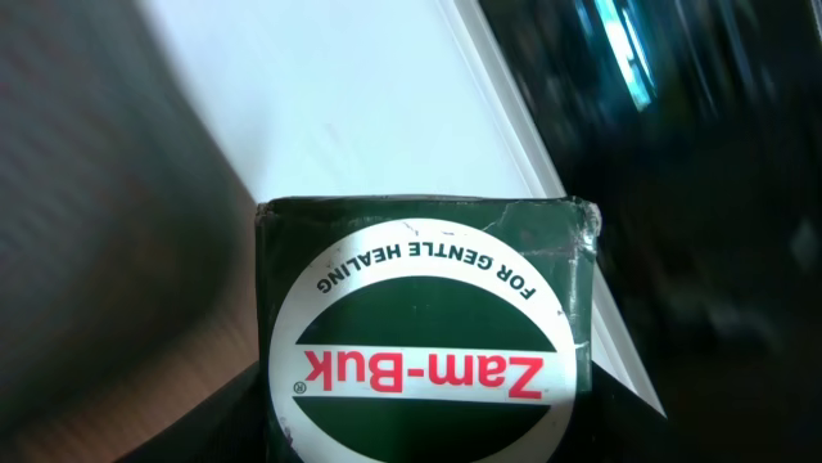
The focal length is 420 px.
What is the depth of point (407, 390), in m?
0.074
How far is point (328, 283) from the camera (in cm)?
7.5
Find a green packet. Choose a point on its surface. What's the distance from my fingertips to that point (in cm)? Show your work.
Where the fingertips would meet: at (410, 380), depth ≈ 9.5 cm
Green packet: at (424, 290), depth ≈ 7.4 cm
Ahead = object depth - fingertip depth = 7.4 - 9.5 = -2.1 cm
Right of the fingertips ≈ 0.3 cm
Down from the fingertips ≈ -2.4 cm
Straight-line distance = sqrt(ahead^2 + right^2 + down^2) = sqrt((-2.1)^2 + 0.3^2 + (-2.4)^2) = 3.2 cm
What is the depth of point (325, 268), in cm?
7.5
